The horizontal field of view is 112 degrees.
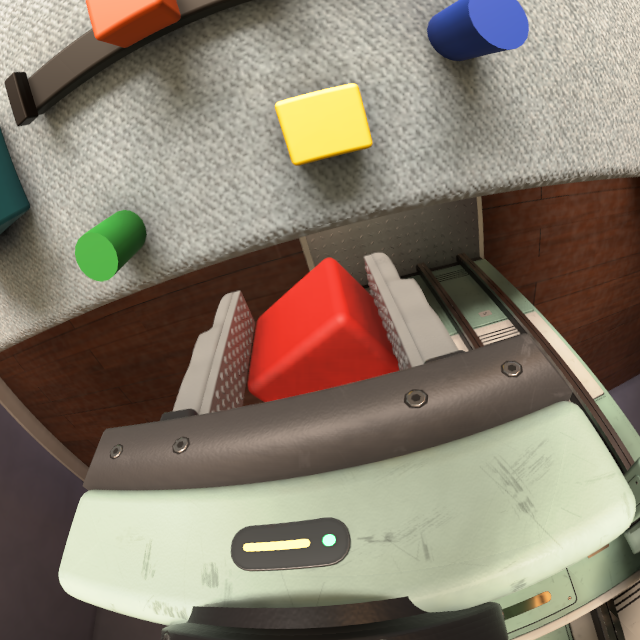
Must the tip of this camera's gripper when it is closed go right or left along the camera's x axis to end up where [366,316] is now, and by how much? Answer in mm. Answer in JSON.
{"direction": "right", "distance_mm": 23}

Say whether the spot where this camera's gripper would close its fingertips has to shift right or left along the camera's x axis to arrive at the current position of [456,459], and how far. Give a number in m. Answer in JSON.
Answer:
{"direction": "right", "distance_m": 0.028}

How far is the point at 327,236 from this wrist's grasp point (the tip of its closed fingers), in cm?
80.7

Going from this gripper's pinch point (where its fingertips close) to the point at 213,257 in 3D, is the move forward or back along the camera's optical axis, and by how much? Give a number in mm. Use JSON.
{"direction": "forward", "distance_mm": 141}

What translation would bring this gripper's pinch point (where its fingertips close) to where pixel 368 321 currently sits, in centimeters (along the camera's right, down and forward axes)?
(2.4, 1.4, -3.4)

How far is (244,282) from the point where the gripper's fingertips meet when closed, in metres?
1.06

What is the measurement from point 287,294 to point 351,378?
0.167 feet

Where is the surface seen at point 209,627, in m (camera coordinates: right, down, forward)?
(-0.015, 0.042, 0.029)

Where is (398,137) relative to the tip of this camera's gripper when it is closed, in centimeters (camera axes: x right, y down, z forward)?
(7.2, -13.8, 8.5)

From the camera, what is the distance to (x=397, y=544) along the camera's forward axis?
3.7 centimetres

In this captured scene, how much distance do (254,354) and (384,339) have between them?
53 millimetres

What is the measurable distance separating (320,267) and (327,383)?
0.05 m

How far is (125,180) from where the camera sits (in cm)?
23.8

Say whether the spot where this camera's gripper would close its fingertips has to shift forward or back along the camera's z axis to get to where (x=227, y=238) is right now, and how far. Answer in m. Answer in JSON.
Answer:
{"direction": "forward", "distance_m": 0.128}

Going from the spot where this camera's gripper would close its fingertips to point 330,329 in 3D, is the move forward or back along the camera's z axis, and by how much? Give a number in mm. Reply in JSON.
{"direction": "back", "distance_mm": 48}

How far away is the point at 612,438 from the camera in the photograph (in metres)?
0.36

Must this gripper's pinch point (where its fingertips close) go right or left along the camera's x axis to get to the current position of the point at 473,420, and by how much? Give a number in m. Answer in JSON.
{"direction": "right", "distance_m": 0.033}

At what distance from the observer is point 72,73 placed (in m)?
0.16

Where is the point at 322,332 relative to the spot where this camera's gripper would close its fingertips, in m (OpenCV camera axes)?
(0.007, 0.018, -0.046)

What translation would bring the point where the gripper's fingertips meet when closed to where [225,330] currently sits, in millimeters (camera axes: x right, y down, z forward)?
(-30, 18, -29)
